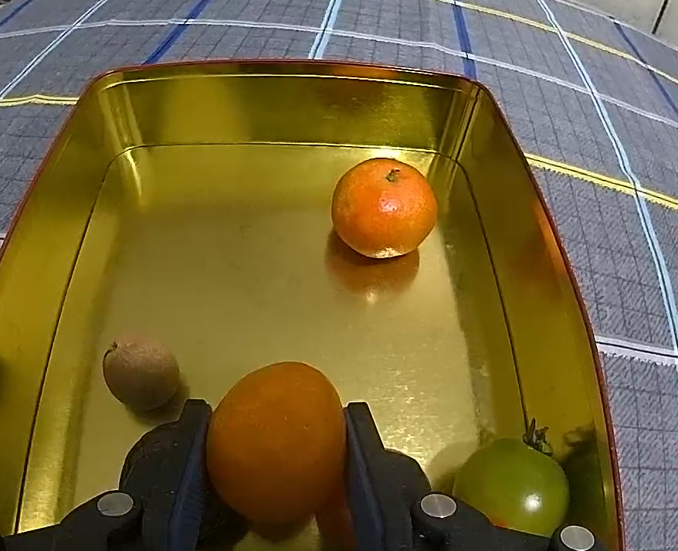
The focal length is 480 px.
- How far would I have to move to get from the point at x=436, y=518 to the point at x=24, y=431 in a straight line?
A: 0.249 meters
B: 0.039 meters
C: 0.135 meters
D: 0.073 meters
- C
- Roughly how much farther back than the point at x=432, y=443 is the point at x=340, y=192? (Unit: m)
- 0.026 meters.
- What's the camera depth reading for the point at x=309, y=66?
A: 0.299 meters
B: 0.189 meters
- B
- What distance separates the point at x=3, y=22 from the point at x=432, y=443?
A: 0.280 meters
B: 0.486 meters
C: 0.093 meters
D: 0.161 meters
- B
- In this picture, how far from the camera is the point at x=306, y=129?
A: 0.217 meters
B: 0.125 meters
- A
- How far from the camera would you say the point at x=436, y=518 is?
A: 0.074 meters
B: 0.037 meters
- A
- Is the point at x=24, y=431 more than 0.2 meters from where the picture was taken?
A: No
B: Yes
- A
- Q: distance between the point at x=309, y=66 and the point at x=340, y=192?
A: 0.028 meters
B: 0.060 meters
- B
